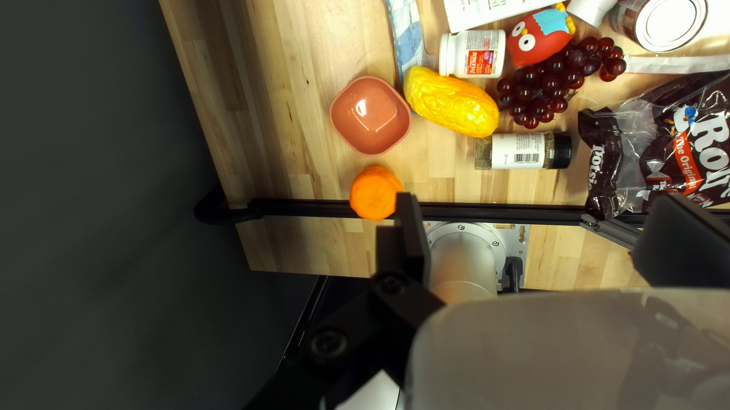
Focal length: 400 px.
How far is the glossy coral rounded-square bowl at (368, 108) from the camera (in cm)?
50.0
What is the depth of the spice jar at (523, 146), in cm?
46.9
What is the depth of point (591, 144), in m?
0.45
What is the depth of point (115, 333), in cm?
50.1
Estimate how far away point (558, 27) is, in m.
0.40
